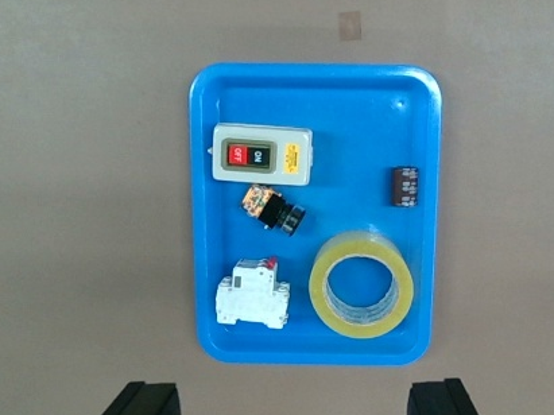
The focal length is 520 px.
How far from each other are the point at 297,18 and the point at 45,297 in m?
0.43

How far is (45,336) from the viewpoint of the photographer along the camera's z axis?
650 mm

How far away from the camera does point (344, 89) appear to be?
21.93 inches

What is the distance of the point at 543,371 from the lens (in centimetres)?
59.3

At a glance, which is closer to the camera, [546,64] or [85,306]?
[546,64]

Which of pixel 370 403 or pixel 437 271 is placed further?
pixel 370 403

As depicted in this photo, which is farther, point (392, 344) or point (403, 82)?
point (392, 344)

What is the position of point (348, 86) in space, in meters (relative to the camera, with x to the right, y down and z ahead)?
(0.077, -0.129, 0.554)

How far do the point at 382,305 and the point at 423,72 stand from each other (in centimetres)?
25.8

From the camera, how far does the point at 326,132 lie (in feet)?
1.87

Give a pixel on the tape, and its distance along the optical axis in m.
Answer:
(320,286), 0.552 m

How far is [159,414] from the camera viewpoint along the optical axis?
6.50 inches

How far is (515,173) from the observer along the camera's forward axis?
55.6 cm

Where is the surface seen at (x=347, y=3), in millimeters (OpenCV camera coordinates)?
(74, -214, 544)

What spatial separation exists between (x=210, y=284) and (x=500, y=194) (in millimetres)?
338

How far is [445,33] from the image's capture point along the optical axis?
21.17 inches

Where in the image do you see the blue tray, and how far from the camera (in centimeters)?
[351, 139], 56.7 centimeters

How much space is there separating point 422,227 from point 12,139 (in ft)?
1.52

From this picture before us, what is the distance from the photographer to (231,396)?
2.100ft
